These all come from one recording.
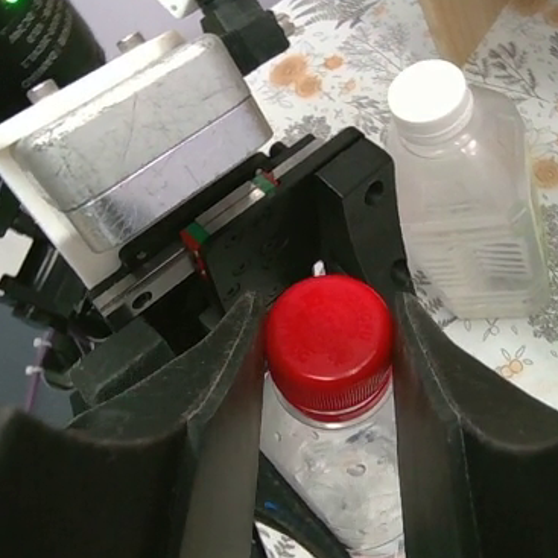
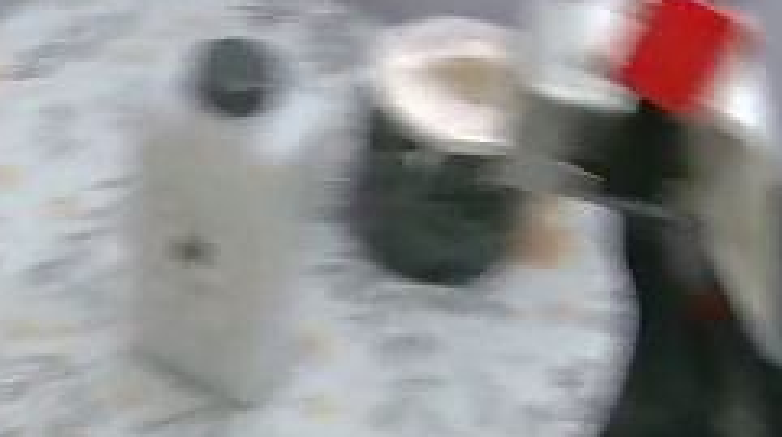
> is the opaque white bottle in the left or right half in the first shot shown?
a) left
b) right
b) right
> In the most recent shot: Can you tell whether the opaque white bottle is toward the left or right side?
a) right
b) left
b) left
